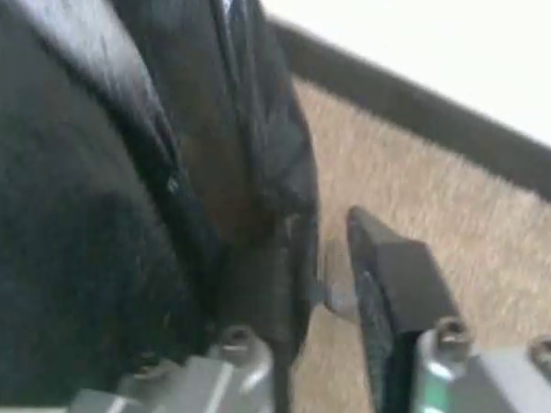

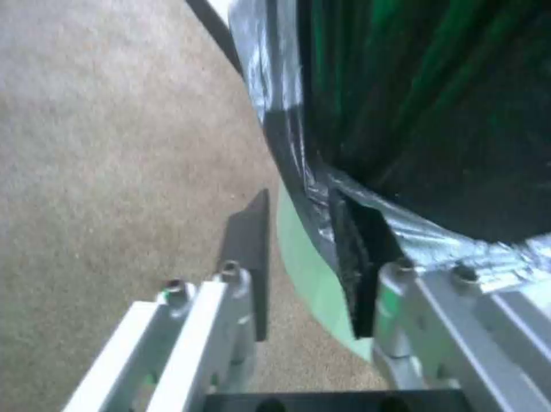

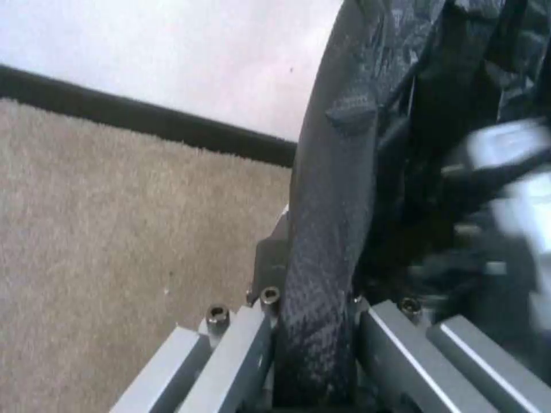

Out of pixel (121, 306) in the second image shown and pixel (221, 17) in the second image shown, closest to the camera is pixel (121, 306) in the second image shown.
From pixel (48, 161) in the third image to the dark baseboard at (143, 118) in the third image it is 153 mm.
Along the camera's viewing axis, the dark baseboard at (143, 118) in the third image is 500 mm out.
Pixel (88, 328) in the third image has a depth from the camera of 370 mm.
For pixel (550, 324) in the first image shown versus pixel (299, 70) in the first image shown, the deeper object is pixel (299, 70) in the first image shown.
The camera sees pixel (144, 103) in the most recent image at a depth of 488 mm.
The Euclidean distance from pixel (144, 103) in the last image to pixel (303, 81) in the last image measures 276 mm.
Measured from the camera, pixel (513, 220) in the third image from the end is 532 mm away.
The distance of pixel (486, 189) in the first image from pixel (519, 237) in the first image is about 57 mm.
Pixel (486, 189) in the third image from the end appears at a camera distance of 545 mm.
